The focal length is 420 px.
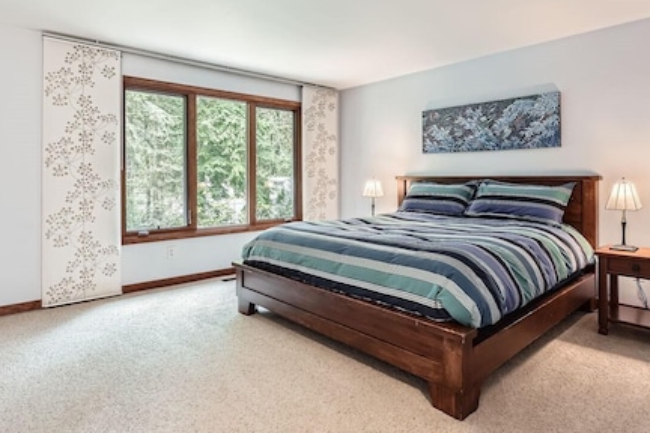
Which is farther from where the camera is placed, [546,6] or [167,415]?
[546,6]

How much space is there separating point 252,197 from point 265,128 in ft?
2.77

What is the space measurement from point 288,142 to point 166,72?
162 cm

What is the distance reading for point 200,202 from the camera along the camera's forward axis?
4533mm

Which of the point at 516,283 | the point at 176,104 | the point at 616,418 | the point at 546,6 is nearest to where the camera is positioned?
the point at 616,418

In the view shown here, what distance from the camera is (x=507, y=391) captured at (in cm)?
210

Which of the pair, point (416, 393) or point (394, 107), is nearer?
point (416, 393)

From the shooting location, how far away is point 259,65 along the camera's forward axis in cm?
431

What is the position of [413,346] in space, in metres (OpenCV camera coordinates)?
(0.44, 0.63, 2.08)

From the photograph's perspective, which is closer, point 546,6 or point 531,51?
point 546,6

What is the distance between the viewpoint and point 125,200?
405 cm

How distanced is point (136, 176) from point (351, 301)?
108 inches

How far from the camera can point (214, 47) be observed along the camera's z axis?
3731mm

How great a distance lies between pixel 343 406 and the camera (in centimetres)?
204

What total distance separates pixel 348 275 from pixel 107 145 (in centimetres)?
267

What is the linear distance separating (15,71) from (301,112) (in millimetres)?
2749

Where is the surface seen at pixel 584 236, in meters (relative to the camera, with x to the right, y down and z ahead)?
(2.10, 0.16, 3.27)

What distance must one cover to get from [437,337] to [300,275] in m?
1.14

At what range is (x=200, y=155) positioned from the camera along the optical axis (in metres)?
4.46

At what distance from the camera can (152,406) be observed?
2.11 metres

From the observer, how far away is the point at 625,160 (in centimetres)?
308

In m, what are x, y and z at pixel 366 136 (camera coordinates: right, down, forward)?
(0.53, -1.02, 5.18)

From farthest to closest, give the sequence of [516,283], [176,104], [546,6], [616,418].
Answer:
[176,104] → [546,6] → [516,283] → [616,418]
